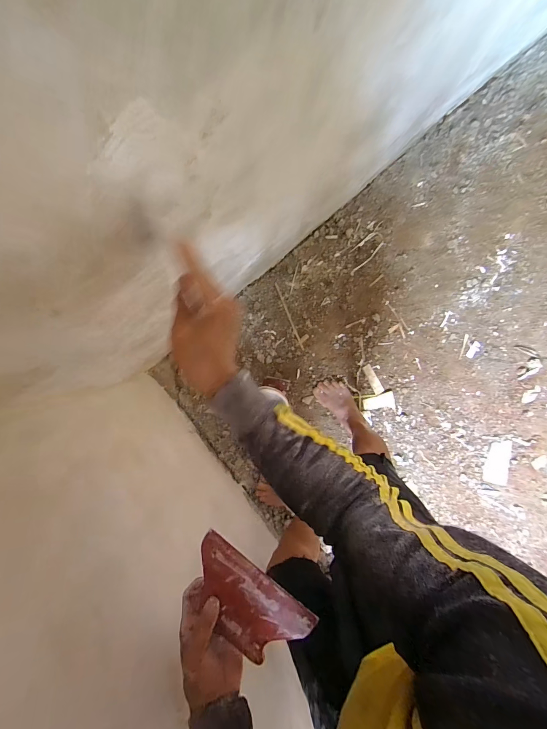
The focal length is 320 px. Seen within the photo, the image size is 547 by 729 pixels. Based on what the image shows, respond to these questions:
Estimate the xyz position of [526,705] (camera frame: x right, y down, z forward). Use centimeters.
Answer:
(11.2, 15.0, 13.9)

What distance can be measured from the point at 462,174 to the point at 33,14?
1350 millimetres

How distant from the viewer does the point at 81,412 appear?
1.946 feet

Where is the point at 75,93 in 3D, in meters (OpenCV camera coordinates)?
(-0.113, -0.154, 0.180)

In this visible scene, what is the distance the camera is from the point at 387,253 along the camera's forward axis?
1125mm

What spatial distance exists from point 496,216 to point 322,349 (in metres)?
0.780

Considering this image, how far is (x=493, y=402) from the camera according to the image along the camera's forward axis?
119.3 centimetres

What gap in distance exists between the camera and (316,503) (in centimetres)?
34.8

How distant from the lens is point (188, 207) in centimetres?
36.1

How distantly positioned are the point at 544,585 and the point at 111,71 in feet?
1.286

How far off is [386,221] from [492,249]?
1.347ft

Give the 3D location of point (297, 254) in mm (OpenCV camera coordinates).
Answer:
(85, -384, 1105)

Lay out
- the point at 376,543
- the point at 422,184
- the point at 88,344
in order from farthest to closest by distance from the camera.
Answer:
the point at 422,184, the point at 88,344, the point at 376,543

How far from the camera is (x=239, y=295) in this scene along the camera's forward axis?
43.08 inches

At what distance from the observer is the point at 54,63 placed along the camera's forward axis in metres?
0.161

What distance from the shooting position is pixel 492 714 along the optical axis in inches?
5.82

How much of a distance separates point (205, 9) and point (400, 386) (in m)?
1.176

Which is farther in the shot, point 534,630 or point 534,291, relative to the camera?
point 534,291

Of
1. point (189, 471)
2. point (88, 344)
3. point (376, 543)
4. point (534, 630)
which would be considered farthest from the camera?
point (189, 471)

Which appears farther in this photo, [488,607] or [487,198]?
[487,198]

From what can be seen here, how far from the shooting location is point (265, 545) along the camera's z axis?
3.323 feet

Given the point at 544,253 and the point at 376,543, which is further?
the point at 544,253

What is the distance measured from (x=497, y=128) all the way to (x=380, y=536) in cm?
145.6
